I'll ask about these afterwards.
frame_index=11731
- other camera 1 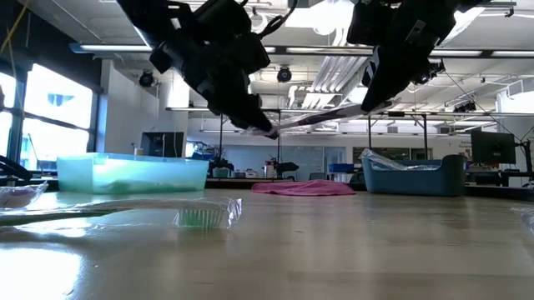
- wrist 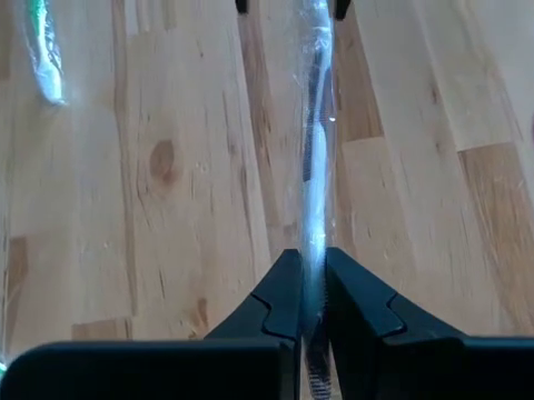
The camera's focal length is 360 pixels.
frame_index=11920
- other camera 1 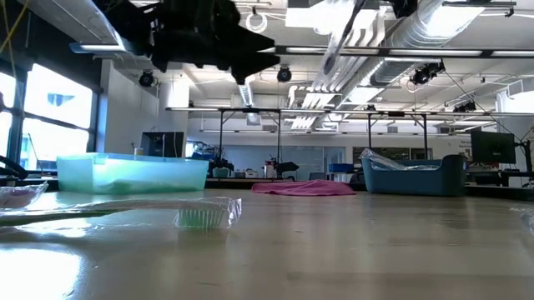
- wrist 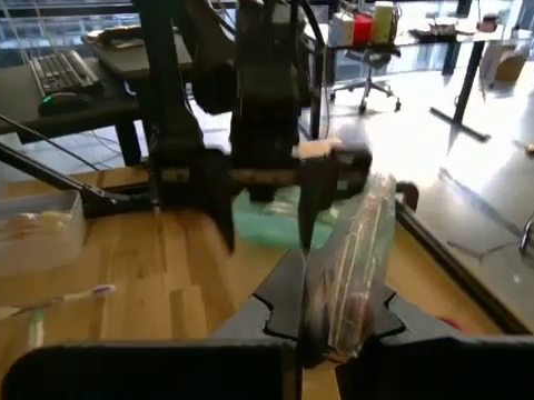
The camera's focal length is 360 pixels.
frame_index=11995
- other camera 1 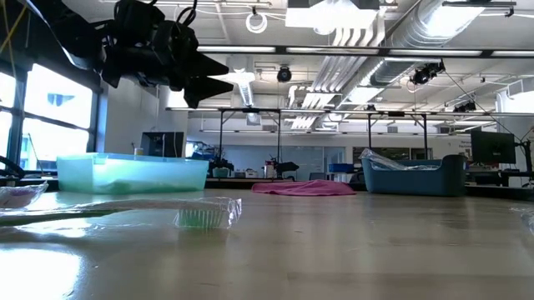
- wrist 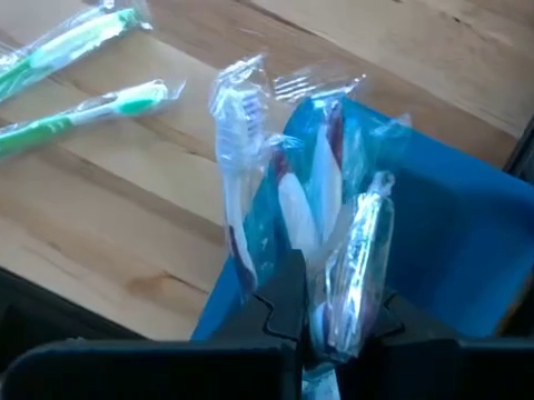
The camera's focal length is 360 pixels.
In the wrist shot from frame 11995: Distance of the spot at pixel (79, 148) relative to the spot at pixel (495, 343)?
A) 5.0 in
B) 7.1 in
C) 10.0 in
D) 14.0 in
C
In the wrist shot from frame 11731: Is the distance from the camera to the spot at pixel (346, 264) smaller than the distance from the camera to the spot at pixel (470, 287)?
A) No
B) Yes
B
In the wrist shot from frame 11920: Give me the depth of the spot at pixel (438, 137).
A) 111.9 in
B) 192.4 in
A
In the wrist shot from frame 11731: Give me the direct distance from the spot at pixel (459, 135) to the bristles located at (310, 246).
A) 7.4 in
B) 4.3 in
A
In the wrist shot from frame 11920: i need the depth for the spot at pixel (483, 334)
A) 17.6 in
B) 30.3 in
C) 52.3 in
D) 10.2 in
A
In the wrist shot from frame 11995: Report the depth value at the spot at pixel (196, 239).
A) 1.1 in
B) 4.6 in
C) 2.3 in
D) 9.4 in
D
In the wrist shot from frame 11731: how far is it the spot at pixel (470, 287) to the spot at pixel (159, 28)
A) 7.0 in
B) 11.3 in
B
